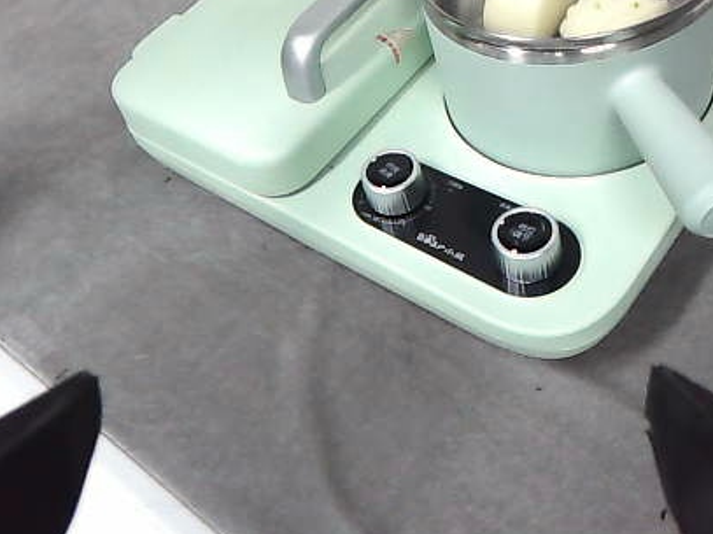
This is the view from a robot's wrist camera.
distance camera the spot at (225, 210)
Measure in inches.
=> Approximately 21.3 inches.
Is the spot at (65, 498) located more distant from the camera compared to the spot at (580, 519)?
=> No.
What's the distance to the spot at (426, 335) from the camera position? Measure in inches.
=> Approximately 17.6 inches.
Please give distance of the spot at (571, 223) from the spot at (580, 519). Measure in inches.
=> Approximately 5.6 inches.
